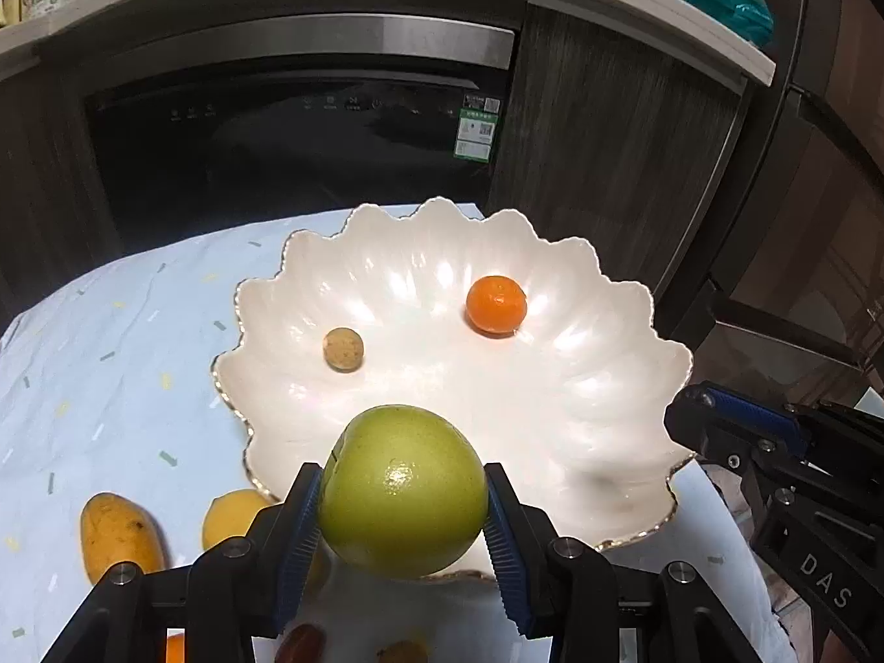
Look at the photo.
Input: Which of these is closer to the viewer: the small tan round fruit at (342, 344) or the yellow fruit at (119, 531)?
Output: the yellow fruit
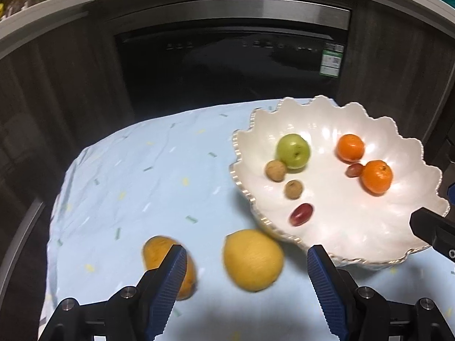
Input: Which of these is closer to the viewer: the yellow fruit at (252, 258) or the small tan longan at (293, 190)?
Output: the yellow fruit
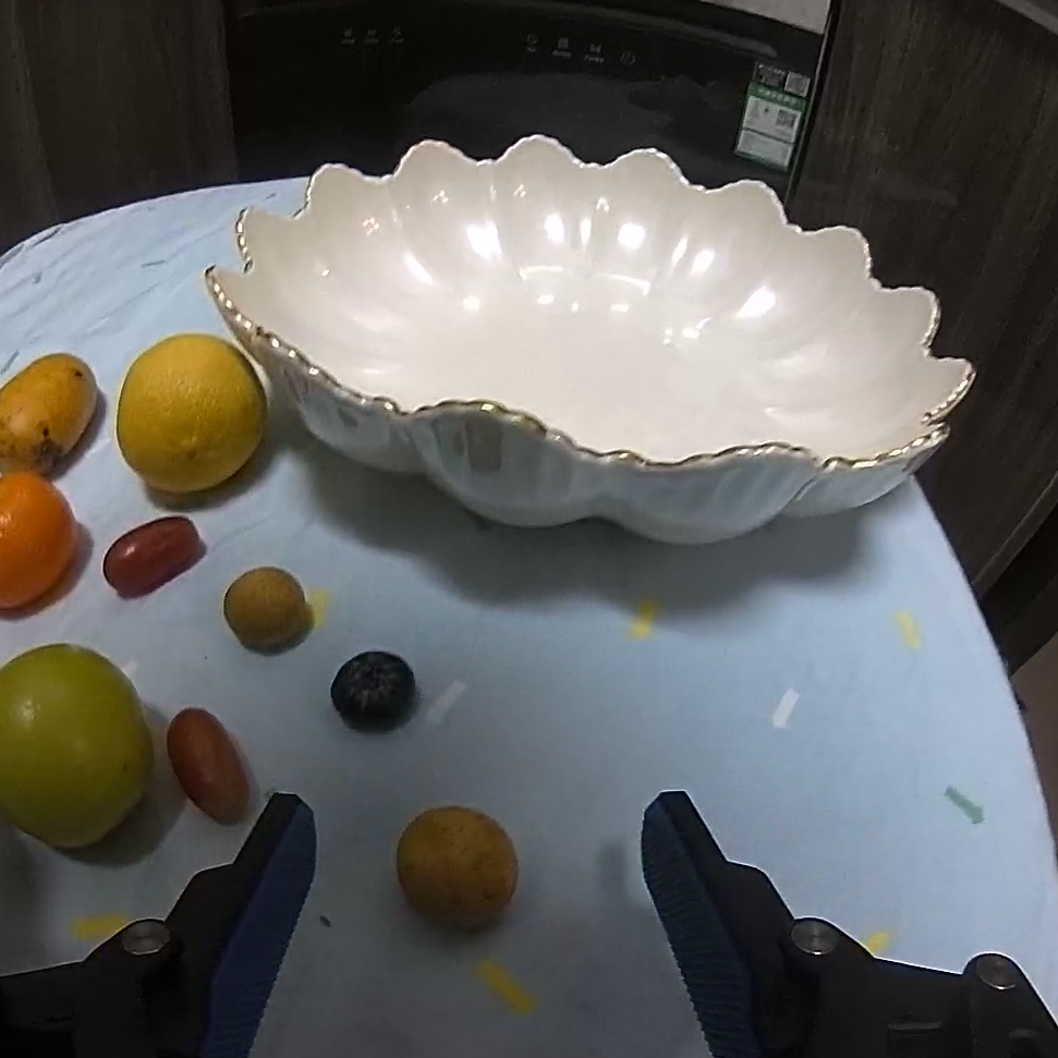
Input: Which of these is closer to the viewer: the dark blueberry at (373, 692) or the scalloped white ceramic bowl at (543, 332)?
Output: the dark blueberry
